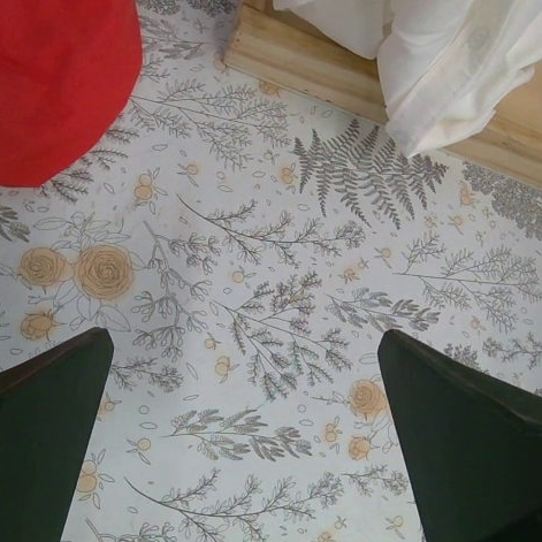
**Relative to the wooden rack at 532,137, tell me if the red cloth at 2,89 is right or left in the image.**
left

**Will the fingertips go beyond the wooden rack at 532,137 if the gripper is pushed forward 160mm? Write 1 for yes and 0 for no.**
0

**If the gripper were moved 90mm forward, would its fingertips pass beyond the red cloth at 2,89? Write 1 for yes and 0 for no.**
0

